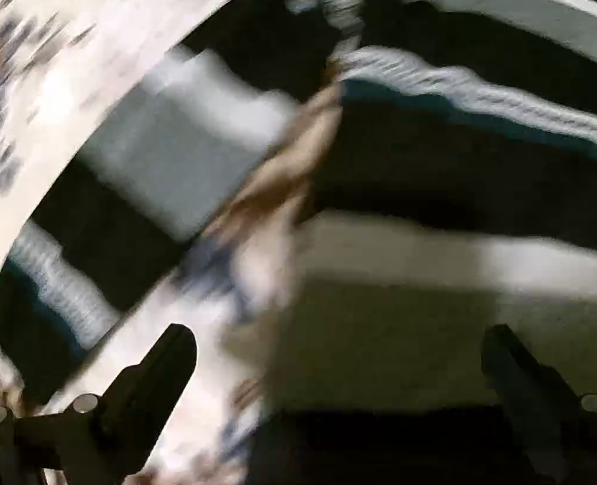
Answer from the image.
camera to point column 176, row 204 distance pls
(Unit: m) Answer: Depth: 0.205 meters.
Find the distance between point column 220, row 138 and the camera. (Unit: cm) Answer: The depth is 20.8 centimeters.
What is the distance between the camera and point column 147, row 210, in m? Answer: Estimated at 0.206 meters.
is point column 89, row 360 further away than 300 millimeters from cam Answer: Nope
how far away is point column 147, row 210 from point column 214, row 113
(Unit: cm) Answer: Approximately 7.1 centimeters.
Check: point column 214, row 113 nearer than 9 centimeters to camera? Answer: Nope
